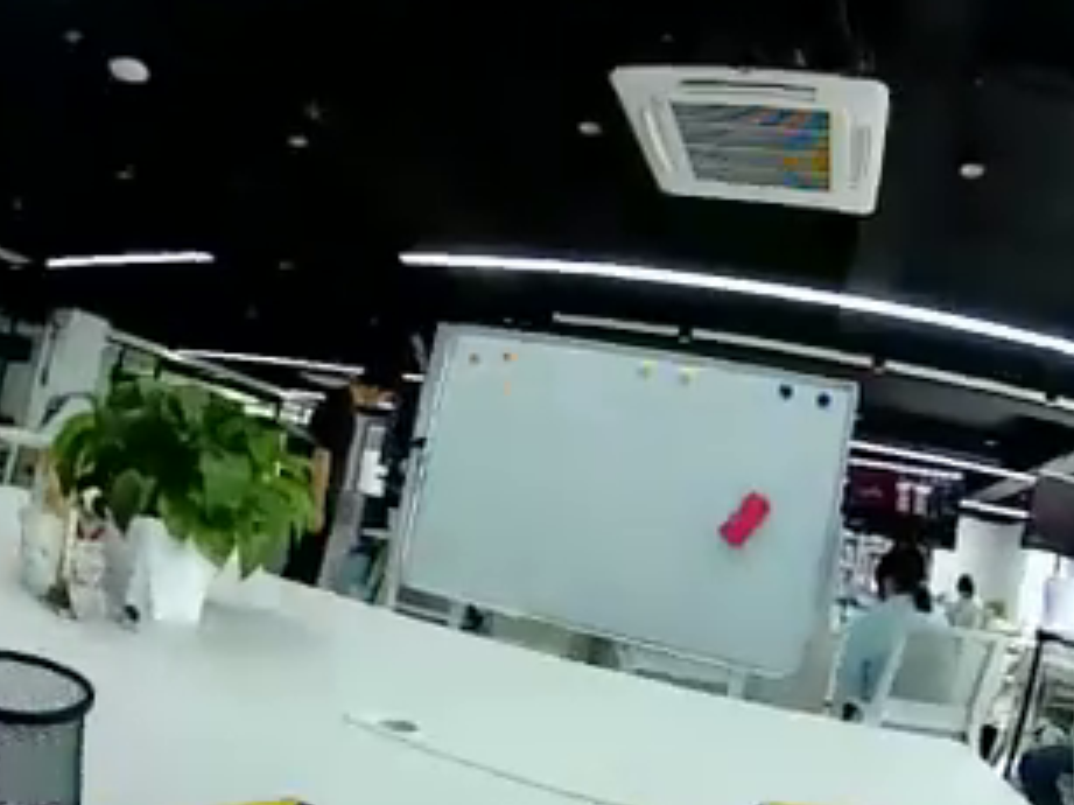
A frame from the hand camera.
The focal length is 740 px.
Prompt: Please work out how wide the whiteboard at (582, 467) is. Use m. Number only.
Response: 0.595

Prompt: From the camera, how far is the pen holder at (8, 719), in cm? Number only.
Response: 24.7

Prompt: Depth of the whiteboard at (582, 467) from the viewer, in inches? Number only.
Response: 60.3

